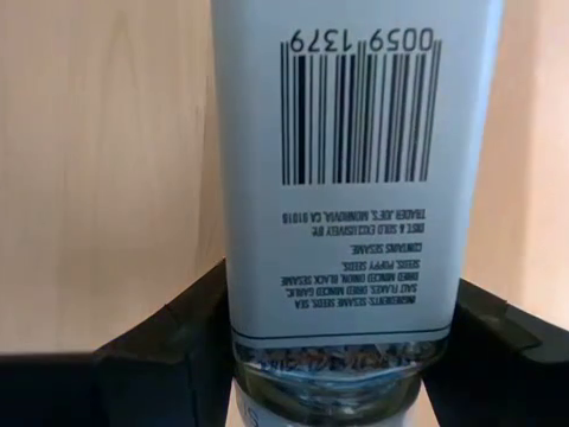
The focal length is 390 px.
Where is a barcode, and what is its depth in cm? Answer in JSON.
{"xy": [359, 94], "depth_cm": 5.8}
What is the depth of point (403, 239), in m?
0.07
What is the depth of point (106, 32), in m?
0.14
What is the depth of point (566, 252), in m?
0.18
